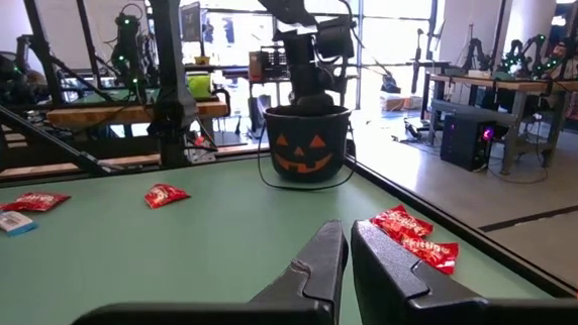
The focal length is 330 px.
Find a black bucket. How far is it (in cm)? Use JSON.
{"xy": [307, 130], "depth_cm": 55.4}
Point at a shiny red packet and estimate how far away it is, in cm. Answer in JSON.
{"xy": [37, 202], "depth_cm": 50.5}
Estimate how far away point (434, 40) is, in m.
3.982
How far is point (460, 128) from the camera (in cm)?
332.8
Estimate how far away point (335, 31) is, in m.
0.573
